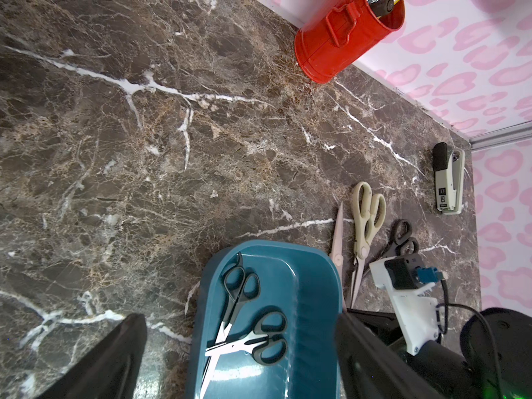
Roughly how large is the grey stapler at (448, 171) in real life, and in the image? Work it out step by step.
Real size ≈ 14.5 cm
Opposite edges: (448, 145), (448, 214)
Size in the image = 214 − 145 = 69 px
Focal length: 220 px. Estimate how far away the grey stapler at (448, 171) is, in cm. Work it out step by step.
Depth = focal length × real size / size in the image = 220 × 14.5 / 69 = 46.2 cm
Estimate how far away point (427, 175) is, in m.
0.506
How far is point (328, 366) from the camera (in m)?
0.252
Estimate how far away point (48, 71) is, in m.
0.212
